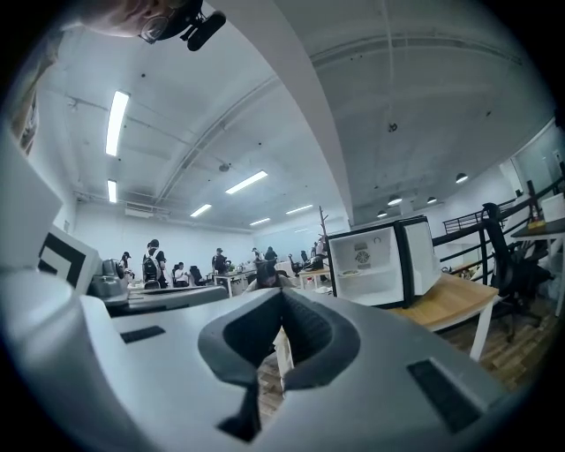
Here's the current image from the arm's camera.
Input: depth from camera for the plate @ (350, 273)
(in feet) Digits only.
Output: 2.3
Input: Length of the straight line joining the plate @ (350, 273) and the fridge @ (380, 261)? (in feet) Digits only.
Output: 0.8
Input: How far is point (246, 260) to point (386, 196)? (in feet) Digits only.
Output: 22.0
